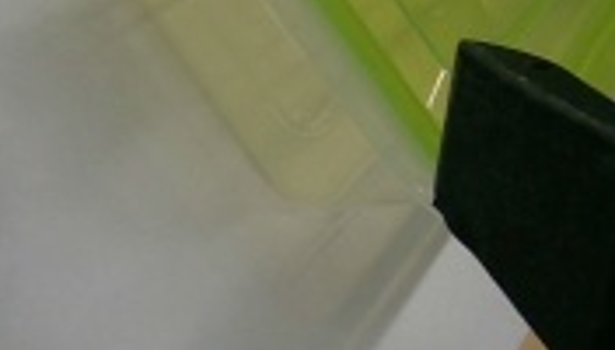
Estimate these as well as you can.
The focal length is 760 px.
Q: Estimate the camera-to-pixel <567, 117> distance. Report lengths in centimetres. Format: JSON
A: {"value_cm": 8.9}
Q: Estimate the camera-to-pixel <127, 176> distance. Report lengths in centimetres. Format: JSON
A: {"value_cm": 14.7}
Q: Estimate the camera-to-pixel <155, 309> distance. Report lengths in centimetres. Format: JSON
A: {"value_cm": 14.2}
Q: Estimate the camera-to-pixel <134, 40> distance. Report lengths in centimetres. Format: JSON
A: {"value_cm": 15.8}
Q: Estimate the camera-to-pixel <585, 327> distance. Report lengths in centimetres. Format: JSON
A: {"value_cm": 8.8}
